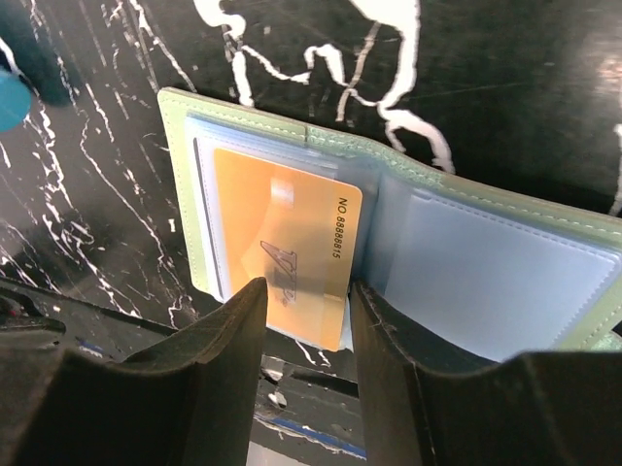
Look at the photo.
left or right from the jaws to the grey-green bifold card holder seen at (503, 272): right
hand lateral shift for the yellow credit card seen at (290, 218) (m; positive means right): -0.006
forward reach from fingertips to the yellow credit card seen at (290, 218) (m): 0.011
